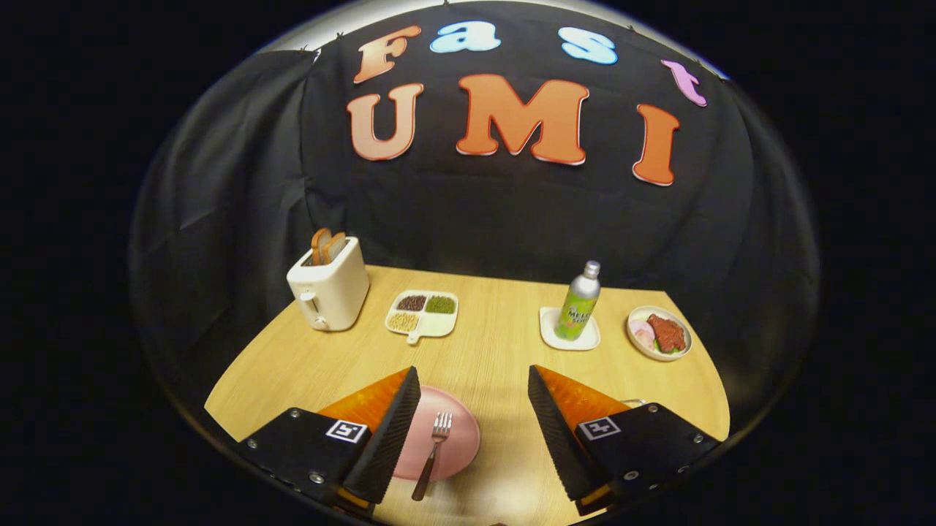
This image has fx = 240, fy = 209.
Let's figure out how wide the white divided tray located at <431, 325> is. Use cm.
Somewhere near 16.5cm.
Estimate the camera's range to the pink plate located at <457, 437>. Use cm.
Around 27.1cm.
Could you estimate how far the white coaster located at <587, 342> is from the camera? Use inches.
About 18.5in.
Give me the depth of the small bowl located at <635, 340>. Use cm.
Roughly 44.2cm.
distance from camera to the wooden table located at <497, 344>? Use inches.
It's 18.9in away.
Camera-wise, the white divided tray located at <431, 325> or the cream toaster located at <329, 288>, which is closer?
That's the cream toaster.
